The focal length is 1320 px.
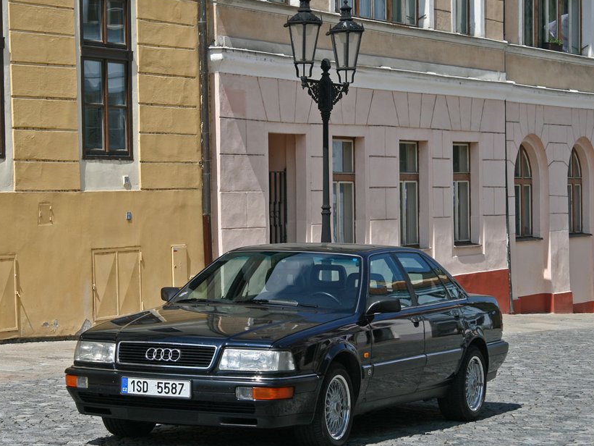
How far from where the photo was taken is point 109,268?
1853 cm

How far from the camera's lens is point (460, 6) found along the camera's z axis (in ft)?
86.4

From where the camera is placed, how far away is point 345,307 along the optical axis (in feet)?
32.0

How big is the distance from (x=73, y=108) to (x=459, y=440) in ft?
31.3

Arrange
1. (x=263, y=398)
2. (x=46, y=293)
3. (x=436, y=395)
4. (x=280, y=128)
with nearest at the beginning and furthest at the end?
(x=263, y=398) → (x=436, y=395) → (x=46, y=293) → (x=280, y=128)

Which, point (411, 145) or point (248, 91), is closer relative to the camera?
point (248, 91)

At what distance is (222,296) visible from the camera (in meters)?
10.2

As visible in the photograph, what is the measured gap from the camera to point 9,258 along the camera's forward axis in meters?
17.1

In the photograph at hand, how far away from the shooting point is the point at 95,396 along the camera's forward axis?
356 inches

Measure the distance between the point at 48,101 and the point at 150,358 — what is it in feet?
31.1

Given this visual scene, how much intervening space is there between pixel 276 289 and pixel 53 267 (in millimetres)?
8277

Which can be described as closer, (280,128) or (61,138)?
(61,138)

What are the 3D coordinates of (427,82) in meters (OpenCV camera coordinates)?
(2.44, -2.61, 24.78)

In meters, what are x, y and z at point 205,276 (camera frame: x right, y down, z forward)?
(-0.73, 0.43, 10.54)

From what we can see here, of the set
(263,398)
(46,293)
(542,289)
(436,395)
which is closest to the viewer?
(263,398)

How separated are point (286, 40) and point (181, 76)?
2.59 meters

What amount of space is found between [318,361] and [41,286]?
9257 millimetres

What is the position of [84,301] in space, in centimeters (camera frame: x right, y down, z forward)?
(-292, 108, 1813)

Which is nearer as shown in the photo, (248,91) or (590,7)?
(248,91)

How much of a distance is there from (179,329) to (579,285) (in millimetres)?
22972

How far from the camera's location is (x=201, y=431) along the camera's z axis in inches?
397

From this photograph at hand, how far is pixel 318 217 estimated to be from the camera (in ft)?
72.9

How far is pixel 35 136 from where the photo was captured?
17.5 metres
